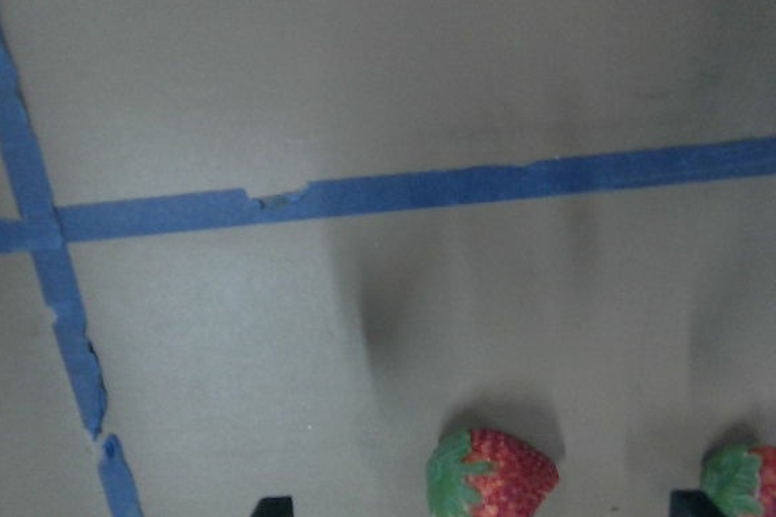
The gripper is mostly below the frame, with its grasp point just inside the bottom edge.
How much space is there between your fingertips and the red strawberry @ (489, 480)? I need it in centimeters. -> Distance is 0.9cm.
